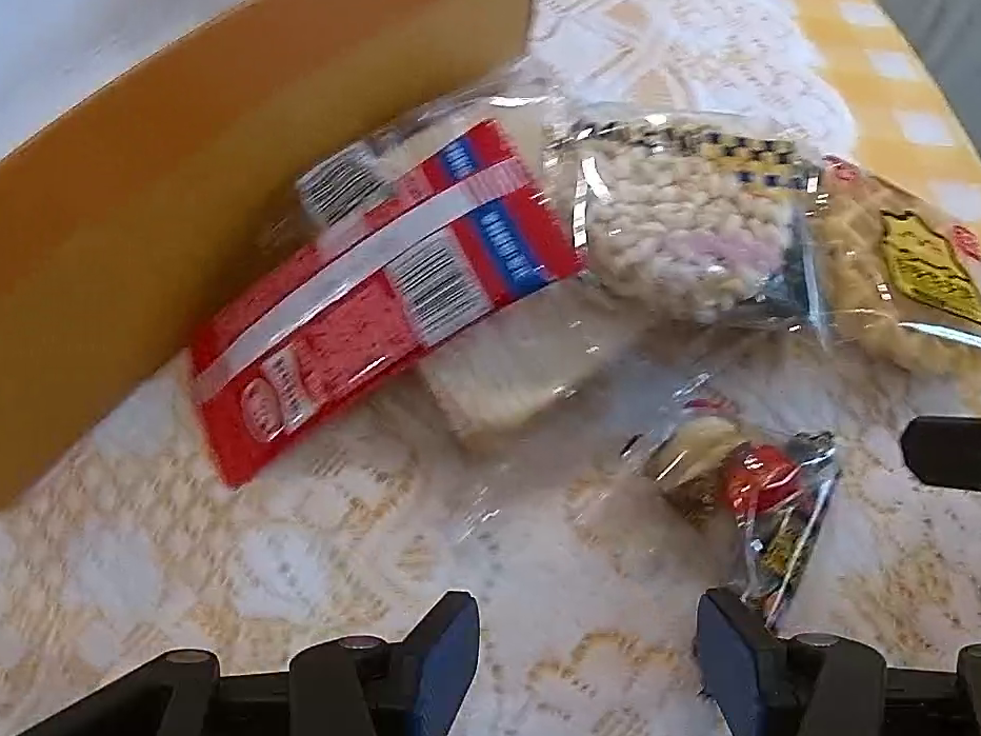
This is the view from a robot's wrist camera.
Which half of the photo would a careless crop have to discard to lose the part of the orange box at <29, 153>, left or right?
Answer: Left.
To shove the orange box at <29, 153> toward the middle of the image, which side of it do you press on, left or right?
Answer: Left.
